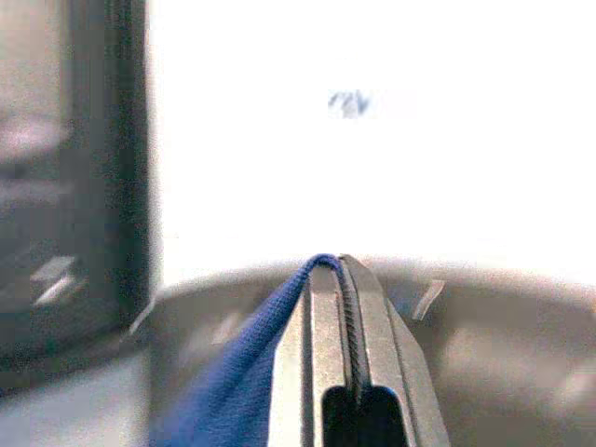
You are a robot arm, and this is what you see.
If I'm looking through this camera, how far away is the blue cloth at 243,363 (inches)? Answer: Maybe 4.0 in.
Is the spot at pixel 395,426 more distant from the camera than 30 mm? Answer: yes
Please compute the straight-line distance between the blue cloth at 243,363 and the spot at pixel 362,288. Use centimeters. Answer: I get 4.2 cm.
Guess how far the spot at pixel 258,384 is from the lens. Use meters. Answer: About 0.099 m.
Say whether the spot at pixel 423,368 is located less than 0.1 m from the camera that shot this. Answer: yes
